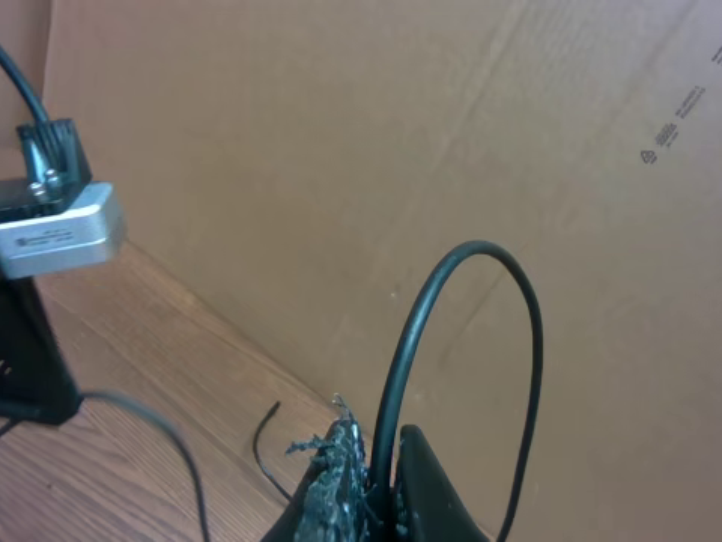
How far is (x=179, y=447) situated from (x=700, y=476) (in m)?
0.59

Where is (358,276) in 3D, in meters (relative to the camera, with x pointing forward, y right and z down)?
(0.657, -0.002, 0.007)

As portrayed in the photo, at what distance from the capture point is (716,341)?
46.3cm

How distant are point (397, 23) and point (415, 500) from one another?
567 mm

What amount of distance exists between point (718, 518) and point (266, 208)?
0.67 meters

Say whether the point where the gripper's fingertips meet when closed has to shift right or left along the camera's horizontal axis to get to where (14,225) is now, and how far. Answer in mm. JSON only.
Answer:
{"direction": "left", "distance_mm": 138}

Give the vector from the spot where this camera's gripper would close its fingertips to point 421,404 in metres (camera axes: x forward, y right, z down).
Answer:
(0.569, 0.078, 0.148)

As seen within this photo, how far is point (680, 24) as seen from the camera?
1.345 ft

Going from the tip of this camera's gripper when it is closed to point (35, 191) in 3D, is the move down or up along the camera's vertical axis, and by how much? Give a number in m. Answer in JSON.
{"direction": "up", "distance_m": 0.066}

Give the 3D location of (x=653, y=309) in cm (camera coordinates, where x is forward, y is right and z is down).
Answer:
(48.5, 30.2, 4.0)

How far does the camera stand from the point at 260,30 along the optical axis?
63.0cm

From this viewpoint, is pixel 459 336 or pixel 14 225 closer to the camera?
pixel 14 225

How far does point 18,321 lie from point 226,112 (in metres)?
0.53

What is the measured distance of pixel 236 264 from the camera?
2.499 feet

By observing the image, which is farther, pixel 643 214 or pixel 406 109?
pixel 406 109

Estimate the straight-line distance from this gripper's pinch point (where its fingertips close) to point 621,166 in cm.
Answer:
46.8

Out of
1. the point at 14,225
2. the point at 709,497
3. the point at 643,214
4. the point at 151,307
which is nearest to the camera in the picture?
the point at 14,225

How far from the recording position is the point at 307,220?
673 millimetres

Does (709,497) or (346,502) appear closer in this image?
(346,502)

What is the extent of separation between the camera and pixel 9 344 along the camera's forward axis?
21.9 centimetres

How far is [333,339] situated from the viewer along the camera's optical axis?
0.71 m

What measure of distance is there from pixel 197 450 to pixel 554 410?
434 mm

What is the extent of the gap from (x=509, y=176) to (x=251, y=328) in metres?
0.47

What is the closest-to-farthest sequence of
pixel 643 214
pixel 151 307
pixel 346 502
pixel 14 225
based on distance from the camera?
pixel 346 502, pixel 14 225, pixel 643 214, pixel 151 307

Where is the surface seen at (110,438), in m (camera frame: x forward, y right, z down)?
(0.579, -0.288, 0.194)

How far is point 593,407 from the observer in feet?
1.79

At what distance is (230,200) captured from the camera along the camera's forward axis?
734 mm
